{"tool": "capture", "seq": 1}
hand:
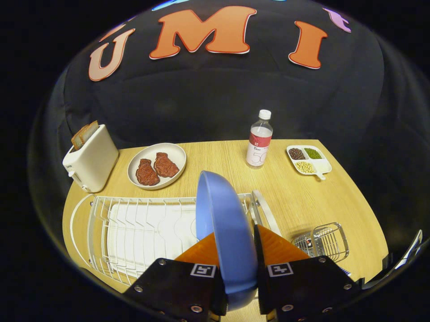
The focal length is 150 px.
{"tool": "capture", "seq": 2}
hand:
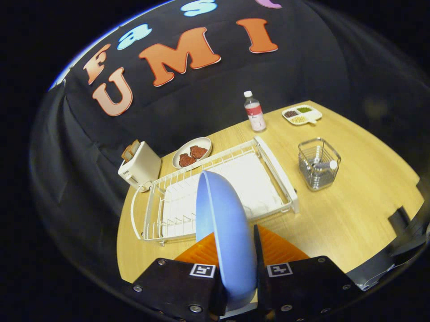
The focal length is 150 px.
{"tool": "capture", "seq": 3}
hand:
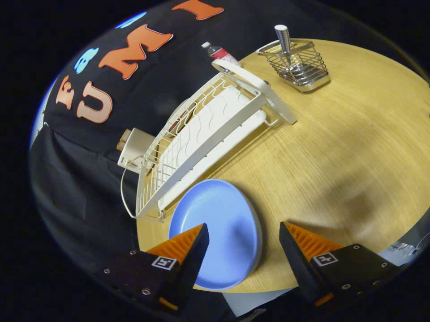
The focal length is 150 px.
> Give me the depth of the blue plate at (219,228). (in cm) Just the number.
19.0
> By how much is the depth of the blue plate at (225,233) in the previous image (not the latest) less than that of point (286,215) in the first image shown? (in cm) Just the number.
20.3
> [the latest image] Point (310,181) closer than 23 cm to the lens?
yes
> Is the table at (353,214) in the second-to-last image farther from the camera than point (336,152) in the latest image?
yes
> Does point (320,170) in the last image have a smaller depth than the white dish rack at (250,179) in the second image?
yes
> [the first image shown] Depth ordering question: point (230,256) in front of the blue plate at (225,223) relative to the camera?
yes
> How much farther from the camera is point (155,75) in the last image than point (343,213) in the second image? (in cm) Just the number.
36.5
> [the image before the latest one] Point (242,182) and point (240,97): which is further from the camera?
point (240,97)
